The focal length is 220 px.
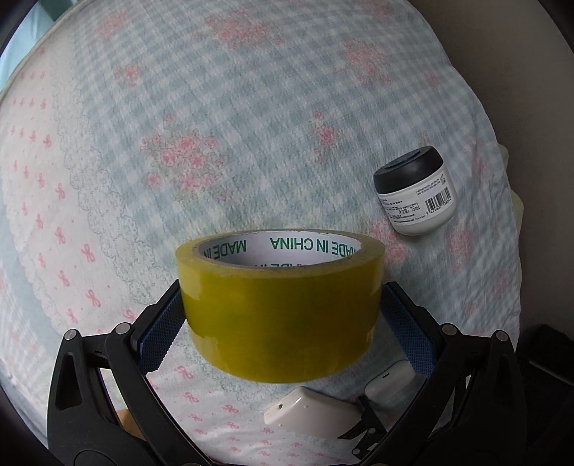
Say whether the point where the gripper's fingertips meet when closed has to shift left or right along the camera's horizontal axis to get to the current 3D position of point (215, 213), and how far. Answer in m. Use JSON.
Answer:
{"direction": "left", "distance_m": 0.044}

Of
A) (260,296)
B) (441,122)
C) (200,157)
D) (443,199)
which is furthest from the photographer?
(441,122)

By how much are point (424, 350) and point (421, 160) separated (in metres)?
0.10

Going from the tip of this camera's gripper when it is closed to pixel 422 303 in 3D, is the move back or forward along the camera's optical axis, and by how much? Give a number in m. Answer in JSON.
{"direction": "forward", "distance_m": 0.037}

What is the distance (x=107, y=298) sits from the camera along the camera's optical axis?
119mm

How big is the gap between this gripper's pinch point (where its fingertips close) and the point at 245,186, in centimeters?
6.2

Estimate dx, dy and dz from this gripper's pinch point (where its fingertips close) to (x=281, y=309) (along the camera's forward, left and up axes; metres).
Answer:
(-0.076, 0.001, 0.012)

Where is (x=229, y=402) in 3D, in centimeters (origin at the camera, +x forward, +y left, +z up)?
(14.3, 5.1, -16.3)

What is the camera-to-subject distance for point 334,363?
6.0 cm

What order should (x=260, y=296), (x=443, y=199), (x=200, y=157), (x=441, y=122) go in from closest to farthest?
(x=260, y=296) → (x=443, y=199) → (x=200, y=157) → (x=441, y=122)

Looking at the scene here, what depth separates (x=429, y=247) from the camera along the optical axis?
0.16 m

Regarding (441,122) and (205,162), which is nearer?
(205,162)

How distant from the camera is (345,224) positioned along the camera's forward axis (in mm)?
149

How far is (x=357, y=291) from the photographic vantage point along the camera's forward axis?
6.3cm

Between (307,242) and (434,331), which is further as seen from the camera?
(307,242)

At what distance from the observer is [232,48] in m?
0.13

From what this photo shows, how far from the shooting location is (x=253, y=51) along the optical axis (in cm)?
12.9

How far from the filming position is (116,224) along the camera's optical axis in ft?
0.39

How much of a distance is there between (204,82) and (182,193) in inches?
3.15

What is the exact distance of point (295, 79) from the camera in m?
0.14

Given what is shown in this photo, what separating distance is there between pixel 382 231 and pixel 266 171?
0.10 m

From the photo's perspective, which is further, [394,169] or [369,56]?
[369,56]

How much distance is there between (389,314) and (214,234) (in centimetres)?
11.0

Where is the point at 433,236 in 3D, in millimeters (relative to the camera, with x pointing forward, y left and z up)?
(164, -130, -14)

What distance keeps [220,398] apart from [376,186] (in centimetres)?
21.2

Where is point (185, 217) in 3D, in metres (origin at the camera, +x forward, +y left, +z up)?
(0.130, 0.064, 0.002)

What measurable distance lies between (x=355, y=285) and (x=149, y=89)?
177mm
